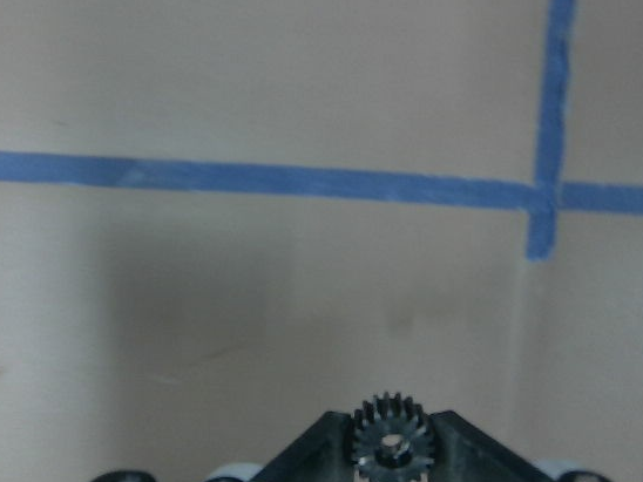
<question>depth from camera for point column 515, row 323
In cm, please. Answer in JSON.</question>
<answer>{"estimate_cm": 19.1}</answer>
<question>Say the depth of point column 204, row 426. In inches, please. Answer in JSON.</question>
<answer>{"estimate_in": 8.0}</answer>
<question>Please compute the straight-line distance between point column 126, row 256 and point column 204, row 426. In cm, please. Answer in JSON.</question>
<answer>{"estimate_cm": 6.8}</answer>
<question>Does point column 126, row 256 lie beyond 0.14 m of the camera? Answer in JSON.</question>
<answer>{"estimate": true}</answer>
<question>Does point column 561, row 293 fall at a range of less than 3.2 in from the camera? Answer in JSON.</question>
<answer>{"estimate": false}</answer>
